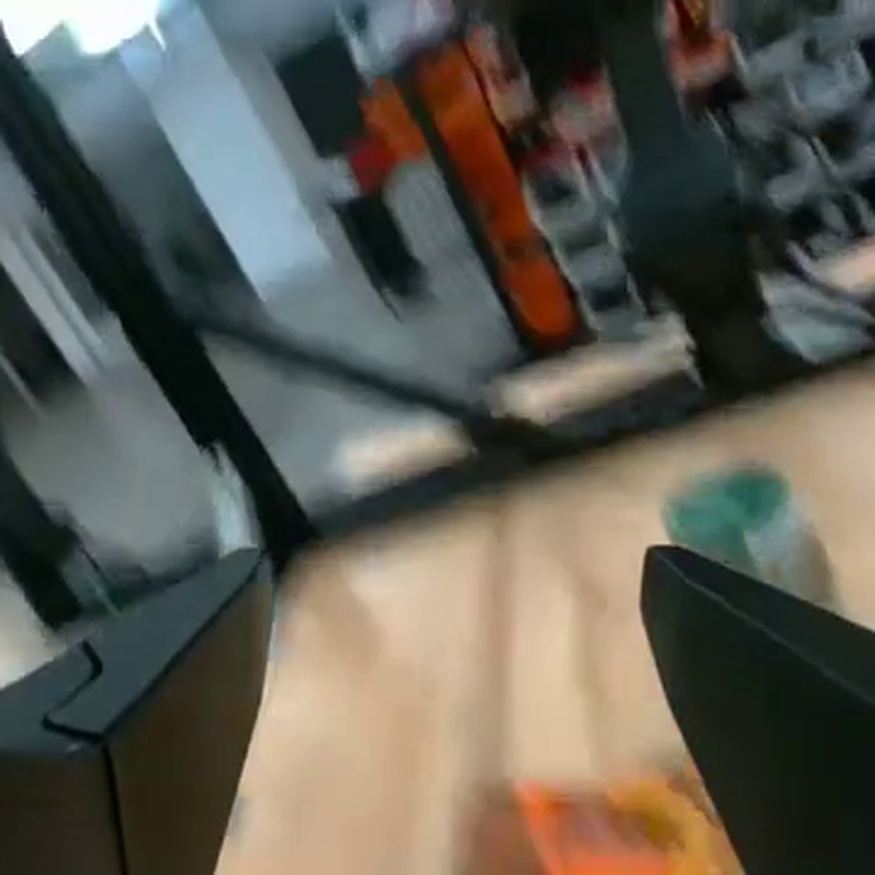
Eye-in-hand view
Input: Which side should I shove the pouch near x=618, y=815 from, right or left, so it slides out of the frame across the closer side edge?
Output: Left.
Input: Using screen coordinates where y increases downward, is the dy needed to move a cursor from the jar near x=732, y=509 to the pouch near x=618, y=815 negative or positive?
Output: Positive.
